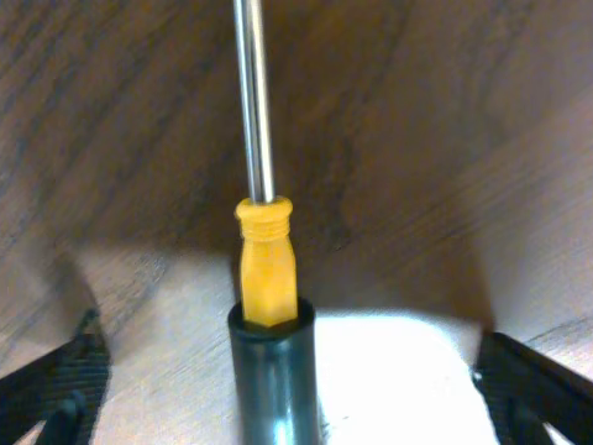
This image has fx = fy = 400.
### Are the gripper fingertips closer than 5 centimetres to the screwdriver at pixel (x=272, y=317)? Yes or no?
yes

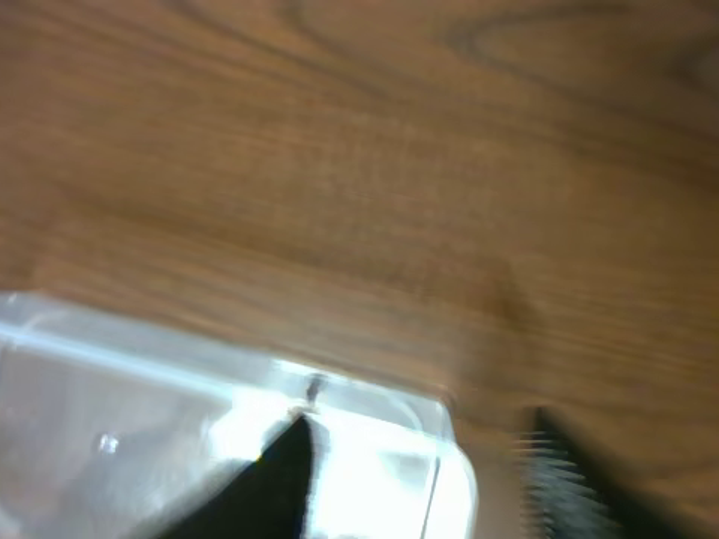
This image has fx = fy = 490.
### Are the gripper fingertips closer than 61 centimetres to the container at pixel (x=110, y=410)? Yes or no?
yes

